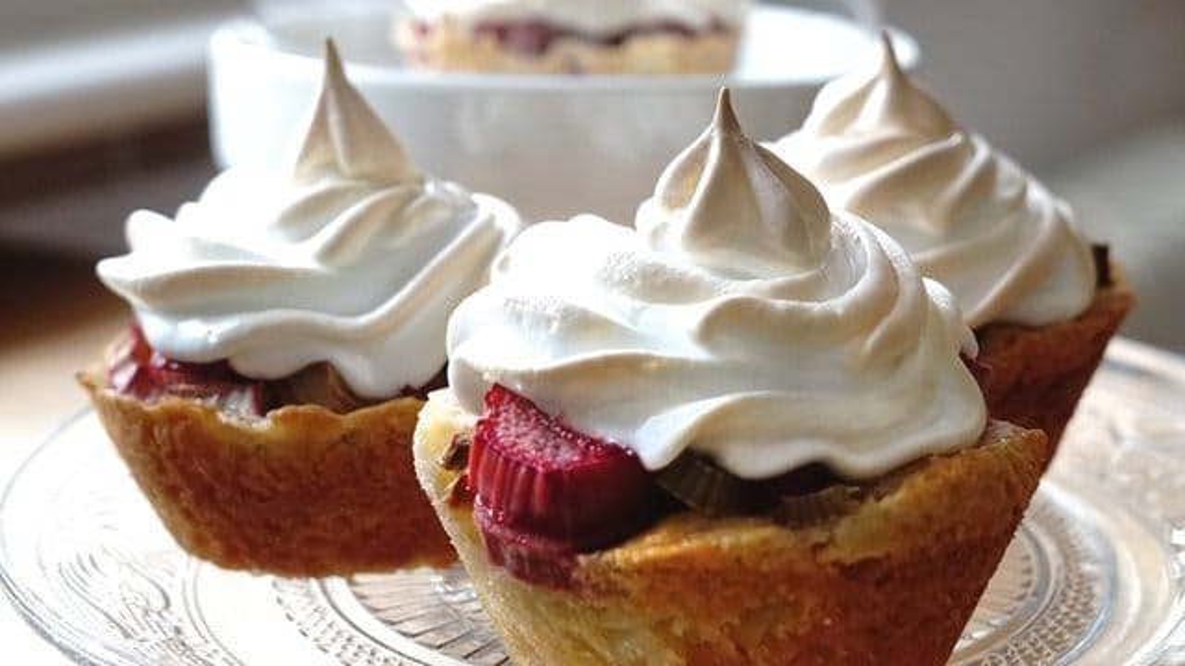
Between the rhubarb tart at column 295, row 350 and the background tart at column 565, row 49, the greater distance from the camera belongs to the background tart.
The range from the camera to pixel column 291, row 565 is 40.0 cm.
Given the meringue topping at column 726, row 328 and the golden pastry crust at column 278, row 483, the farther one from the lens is the golden pastry crust.
